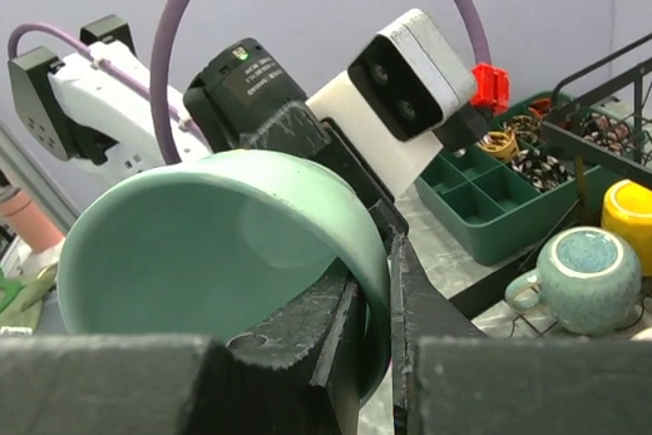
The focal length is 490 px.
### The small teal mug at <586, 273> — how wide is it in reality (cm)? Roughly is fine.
10 centimeters

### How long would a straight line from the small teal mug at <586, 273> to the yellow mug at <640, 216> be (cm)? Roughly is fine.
10 centimeters

